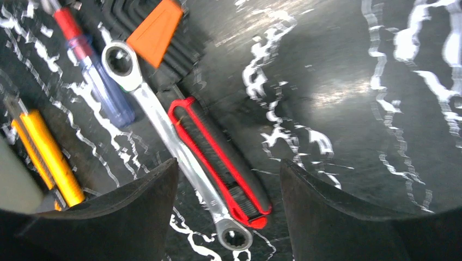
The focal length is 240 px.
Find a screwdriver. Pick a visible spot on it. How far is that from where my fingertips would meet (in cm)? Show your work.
Where the fingertips would meet: at (218, 160), depth ≈ 14.9 cm
Screwdriver: at (106, 92), depth ≈ 20.5 cm
Ahead = object depth - fingertip depth = 20.5 - 14.9 = 5.6 cm
Right of the fingertips ≈ -10.1 cm
Down from the fingertips ≈ -5.3 cm
Straight-line distance = √(ahead² + right² + down²) = √(5.6² + (-10.1)² + (-5.3)²) = 12.7 cm
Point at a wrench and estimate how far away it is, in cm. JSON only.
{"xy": [235, 236], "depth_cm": 24.5}
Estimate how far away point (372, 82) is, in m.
0.173
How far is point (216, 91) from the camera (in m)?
0.199
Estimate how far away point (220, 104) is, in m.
0.202
